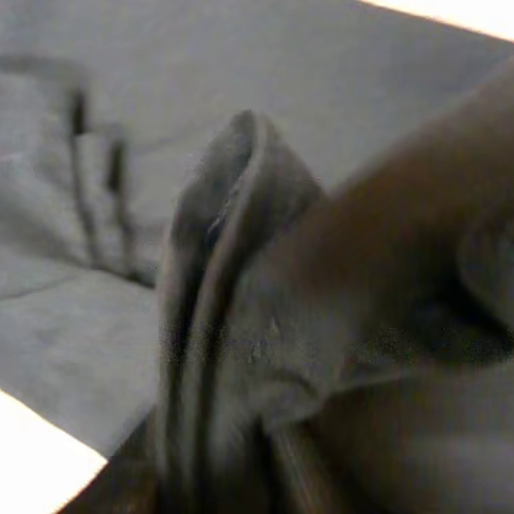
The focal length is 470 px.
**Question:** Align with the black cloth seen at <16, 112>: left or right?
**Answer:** Left!

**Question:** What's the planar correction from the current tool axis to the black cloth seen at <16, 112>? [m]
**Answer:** 0.089 meters left, 0.042 meters up.

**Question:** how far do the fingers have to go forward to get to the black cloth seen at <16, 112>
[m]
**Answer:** 0.134 meters forward.

